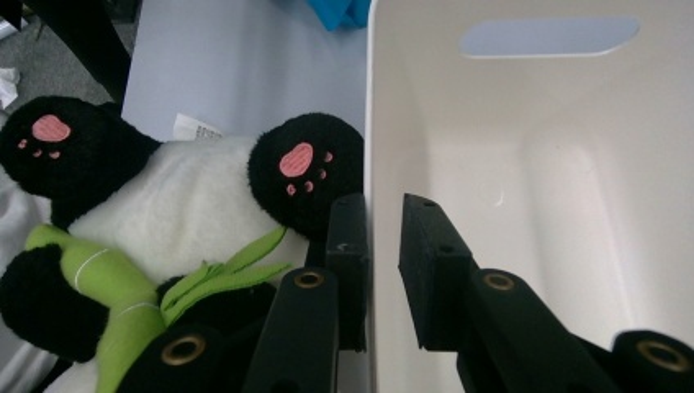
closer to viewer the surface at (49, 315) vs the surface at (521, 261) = surface at (49, 315)
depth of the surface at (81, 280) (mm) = 140
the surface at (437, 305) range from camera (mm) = 74
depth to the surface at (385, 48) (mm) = 165
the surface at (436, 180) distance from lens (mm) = 236
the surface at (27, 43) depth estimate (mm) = 1176
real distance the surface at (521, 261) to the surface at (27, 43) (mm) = 1608
